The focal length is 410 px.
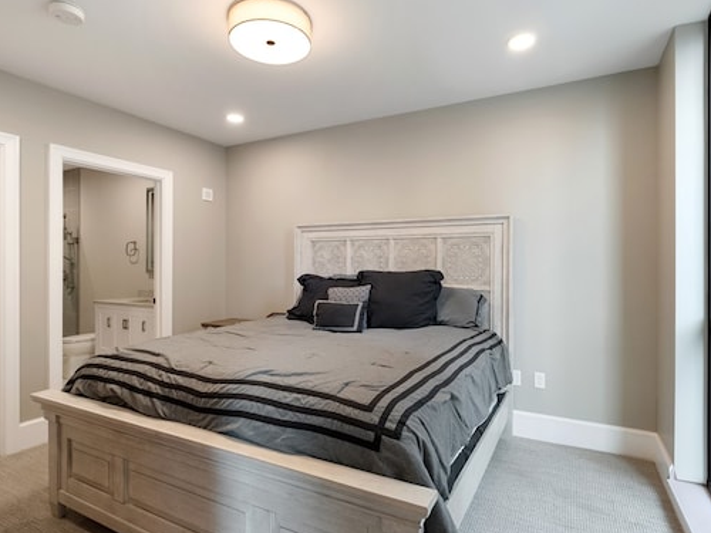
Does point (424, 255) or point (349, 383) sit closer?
point (349, 383)

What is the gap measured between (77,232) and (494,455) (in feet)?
17.9

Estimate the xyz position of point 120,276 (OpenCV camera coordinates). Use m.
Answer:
(-2.84, 0.12, 5.01)

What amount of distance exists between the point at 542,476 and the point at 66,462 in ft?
8.05

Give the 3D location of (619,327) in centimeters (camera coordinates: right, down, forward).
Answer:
(173, 40, 267)

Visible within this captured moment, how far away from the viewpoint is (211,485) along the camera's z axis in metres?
1.45

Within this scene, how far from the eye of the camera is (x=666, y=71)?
2.39 meters

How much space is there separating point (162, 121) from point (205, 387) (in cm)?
290

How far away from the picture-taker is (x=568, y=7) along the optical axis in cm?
207

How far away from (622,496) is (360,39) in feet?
9.29

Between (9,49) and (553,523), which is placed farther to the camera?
(9,49)

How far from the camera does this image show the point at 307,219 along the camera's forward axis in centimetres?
391

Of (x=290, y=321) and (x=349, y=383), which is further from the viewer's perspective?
(x=290, y=321)

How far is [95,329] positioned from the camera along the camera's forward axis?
4490mm

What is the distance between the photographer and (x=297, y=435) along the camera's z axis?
1354 mm

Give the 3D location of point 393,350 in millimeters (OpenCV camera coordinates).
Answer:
(190, 422, 2052)

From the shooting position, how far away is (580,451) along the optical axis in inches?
105

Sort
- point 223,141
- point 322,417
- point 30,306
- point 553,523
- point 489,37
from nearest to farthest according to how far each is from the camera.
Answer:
point 322,417 < point 553,523 < point 489,37 < point 30,306 < point 223,141

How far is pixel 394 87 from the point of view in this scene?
9.67 ft

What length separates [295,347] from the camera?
6.92ft

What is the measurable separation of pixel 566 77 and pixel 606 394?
213 cm

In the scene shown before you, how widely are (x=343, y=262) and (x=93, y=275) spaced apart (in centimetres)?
355

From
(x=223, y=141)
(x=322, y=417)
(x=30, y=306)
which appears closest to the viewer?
(x=322, y=417)
